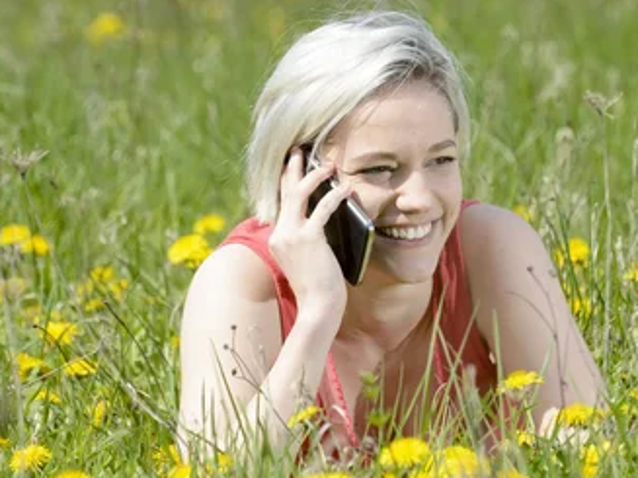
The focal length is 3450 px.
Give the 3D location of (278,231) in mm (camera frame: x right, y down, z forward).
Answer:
(-69, -13, 5786)

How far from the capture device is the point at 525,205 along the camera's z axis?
762 centimetres

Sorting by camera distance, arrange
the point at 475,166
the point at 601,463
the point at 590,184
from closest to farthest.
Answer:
the point at 601,463 < the point at 590,184 < the point at 475,166

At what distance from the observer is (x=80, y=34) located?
12.7m

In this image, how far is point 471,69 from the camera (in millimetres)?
10125

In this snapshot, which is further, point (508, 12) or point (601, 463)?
point (508, 12)

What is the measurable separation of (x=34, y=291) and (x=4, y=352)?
0.60m

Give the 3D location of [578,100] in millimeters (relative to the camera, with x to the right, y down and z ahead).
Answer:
(739, -395, 9819)

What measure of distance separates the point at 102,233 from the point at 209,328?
175 cm

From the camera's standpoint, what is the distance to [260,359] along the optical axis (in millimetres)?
5696

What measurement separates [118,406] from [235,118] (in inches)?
152

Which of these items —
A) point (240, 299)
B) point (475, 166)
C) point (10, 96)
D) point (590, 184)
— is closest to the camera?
point (240, 299)

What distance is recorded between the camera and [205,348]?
229 inches

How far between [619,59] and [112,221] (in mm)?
3610

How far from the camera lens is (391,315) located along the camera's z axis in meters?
6.17

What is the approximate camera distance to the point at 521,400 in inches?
217

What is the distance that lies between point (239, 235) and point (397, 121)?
0.57 m

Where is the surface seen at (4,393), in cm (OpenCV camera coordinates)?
(-52, 26, 577)

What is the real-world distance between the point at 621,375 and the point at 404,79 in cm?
81

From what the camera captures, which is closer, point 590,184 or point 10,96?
point 590,184

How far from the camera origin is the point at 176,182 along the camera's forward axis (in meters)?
8.83

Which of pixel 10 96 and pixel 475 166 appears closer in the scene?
pixel 475 166

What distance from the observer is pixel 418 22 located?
20.3ft
